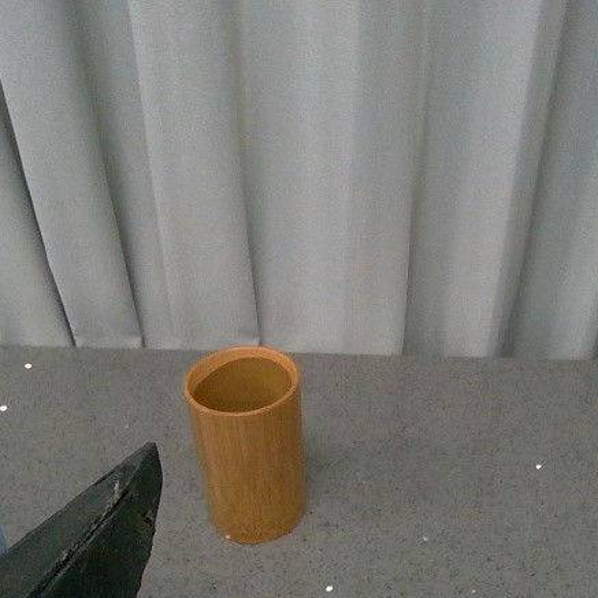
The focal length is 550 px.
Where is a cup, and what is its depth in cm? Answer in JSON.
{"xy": [241, 390], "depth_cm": 42.9}
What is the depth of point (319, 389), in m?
0.59
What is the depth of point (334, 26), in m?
0.48
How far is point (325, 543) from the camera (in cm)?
41.9
